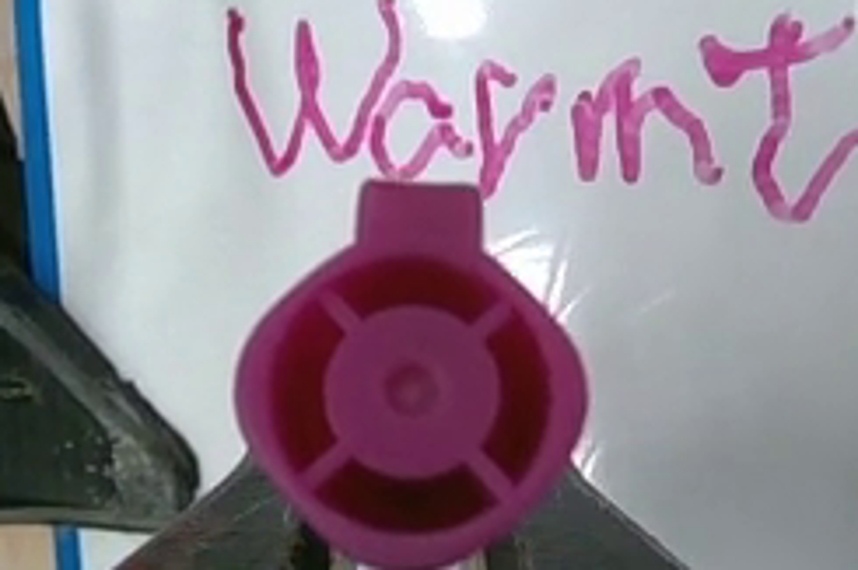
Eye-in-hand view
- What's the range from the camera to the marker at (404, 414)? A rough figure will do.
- It's roughly 7 cm from the lens.
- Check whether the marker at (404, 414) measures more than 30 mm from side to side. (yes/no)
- no
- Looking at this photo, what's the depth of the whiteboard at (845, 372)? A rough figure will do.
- Looks like 17 cm.
